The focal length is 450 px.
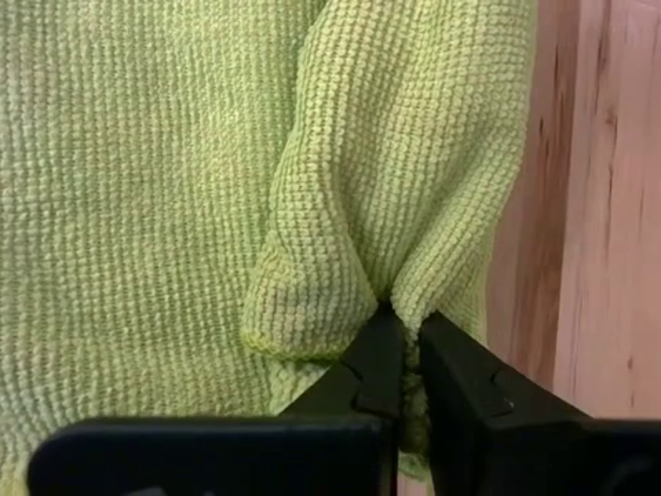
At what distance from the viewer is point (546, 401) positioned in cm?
6.0

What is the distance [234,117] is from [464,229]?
5.7 cm

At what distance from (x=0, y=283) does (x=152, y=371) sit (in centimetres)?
3.4

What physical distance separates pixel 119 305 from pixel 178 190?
28mm

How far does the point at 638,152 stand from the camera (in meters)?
0.13

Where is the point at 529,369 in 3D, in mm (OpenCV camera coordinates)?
(53, 33, 114)

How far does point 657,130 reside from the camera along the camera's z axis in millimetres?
128

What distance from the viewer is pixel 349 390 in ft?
0.21

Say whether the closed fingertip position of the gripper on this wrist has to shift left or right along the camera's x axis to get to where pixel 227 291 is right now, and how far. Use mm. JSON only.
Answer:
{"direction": "left", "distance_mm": 43}

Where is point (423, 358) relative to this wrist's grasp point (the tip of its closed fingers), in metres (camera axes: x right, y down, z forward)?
(-0.002, 0.002, -0.021)

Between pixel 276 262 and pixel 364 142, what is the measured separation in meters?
0.03

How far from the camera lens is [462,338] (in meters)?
0.08

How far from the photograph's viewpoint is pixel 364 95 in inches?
3.66

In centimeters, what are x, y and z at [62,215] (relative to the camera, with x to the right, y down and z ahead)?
(-5.6, -0.7, 9.8)

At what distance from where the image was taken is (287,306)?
0.09 meters

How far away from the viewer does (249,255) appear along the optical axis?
102 mm

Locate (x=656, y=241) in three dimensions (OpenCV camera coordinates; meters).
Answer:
(0.100, -0.002, 0.127)

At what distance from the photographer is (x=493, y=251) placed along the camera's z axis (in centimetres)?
11.3

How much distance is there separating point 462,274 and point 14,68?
102 mm

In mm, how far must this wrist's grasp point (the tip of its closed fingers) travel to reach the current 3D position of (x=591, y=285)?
56

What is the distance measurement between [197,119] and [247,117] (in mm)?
11
